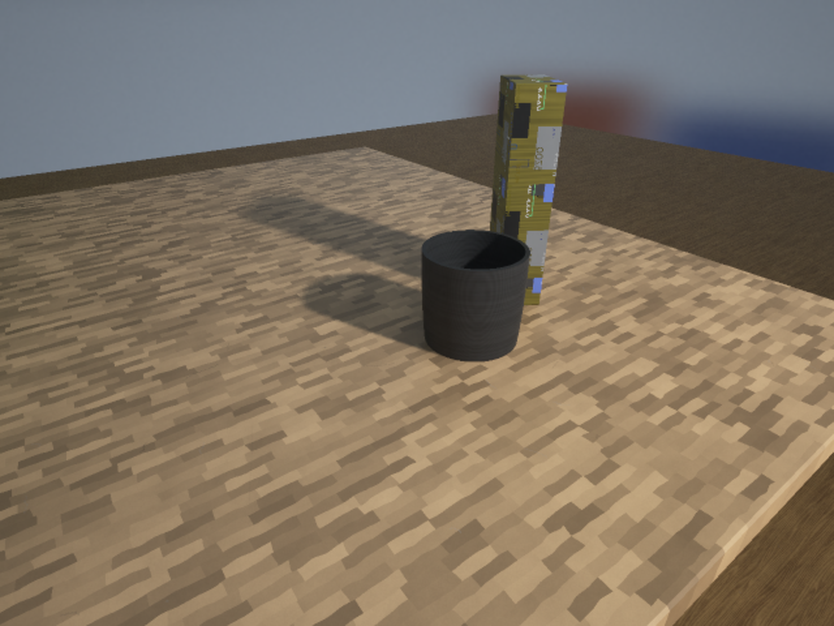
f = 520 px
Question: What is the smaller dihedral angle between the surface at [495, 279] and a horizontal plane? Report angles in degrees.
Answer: 90 deg

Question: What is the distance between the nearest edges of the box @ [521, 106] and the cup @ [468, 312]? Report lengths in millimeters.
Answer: 20 mm

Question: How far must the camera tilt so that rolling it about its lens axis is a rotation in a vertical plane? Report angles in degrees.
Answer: 29 deg

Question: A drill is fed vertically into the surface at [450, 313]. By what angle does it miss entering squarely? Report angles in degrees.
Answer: 88 deg

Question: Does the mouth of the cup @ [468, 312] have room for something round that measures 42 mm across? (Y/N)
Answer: Y

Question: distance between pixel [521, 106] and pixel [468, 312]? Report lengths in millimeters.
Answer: 176 mm

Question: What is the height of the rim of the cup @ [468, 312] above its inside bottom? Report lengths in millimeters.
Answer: 82 mm

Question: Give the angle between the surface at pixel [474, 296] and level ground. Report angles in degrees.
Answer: 90 deg

